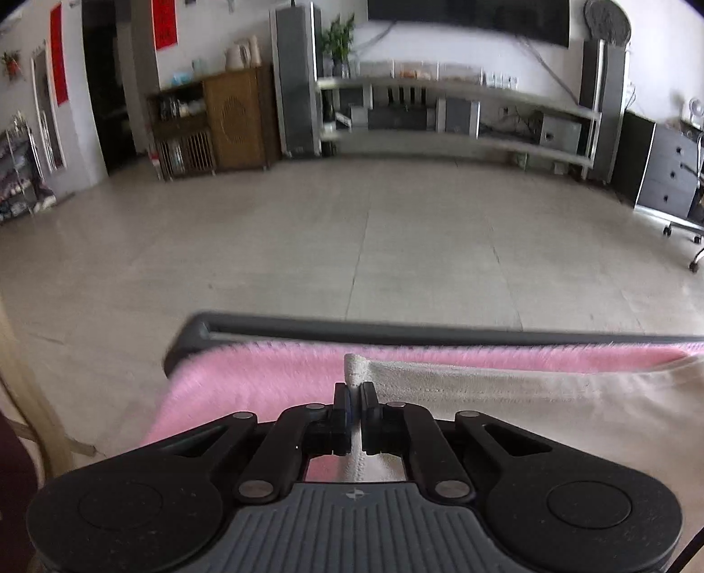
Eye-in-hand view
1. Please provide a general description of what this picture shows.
A black two-fingered gripper is positioned at a cream fabric item lying on a pink surface with a dark rim, in a room with a tiled floor, a shelving unit and cabinets in the background.
2. distance from the surface at <610, 179> to the fuzzy pink blanket seen at <245, 381>, in m? Number only.
2.37
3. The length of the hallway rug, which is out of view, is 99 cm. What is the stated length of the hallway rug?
99 cm.
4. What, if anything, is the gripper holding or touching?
The gripper's fingertips appear to be pinching the edge of a cream piece of fabric.
5. What depth does the camera see the surface at <138, 64> at, in m? Number only.
1.77
6. Is the cream-white knit garment seen at <534, 399> nearer to the camera than the surface at <176, 318>, or the other way round?
cream-white knit garment seen at <534, 399>
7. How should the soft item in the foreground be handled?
It should be grasped gently by an edge and lifted slowly, so that the fabric is not stretched or snagged.
